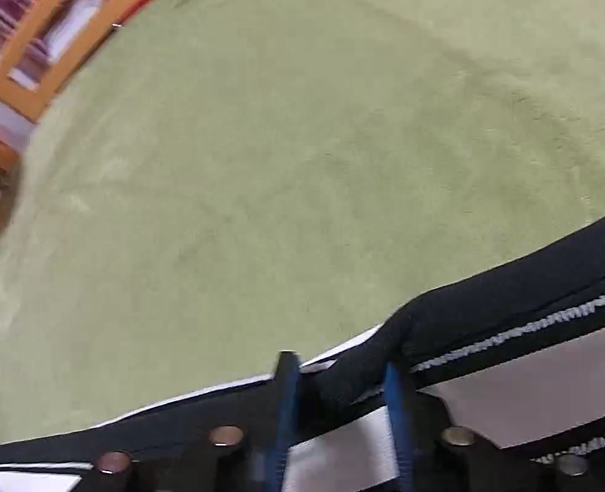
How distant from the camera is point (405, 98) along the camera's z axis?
18.3 centimetres

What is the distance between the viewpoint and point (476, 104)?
15.8 cm

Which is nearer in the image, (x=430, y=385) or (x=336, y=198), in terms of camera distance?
(x=430, y=385)

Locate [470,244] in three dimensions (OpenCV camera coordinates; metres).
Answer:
(0.064, -0.001, 0.134)

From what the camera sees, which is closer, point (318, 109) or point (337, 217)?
point (337, 217)

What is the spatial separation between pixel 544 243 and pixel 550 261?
2.3 centimetres

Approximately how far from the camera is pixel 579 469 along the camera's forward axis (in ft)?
0.17

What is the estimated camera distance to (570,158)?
0.12 m

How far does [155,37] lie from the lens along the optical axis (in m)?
0.52

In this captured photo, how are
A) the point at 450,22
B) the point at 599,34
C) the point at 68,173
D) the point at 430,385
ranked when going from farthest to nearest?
1. the point at 68,173
2. the point at 450,22
3. the point at 599,34
4. the point at 430,385

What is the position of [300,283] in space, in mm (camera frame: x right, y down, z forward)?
(-1, 17, 170)

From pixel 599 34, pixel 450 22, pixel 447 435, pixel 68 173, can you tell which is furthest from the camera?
pixel 68 173

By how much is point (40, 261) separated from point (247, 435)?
48.0cm

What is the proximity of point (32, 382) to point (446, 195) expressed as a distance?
43.2 centimetres

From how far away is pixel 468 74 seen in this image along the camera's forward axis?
0.549 ft

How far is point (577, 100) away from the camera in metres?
0.13

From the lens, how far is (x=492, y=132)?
14.7cm

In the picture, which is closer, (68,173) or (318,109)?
(318,109)

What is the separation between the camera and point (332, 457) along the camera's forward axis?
11.4 cm

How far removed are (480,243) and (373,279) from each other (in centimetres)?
4.5

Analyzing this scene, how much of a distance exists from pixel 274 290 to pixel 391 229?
2.42 inches

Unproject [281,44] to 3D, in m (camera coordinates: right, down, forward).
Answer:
(-0.020, -0.164, 0.277)

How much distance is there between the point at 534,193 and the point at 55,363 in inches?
15.25
